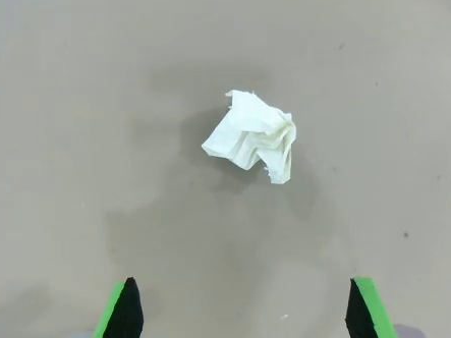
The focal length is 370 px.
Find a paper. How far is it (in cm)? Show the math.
Location: (256, 130)
Edge pixels: (222, 120), (290, 150)
Apparent span = √((290 − 222)² + (150 − 120)²) = 74 px
Actual span ≈ 4.6 cm
Depth = focal length × actual span / apparent span = 370 × 4.6 / 74 = 23.0 cm
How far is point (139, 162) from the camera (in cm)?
24.1
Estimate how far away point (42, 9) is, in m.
0.215
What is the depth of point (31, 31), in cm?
21.7
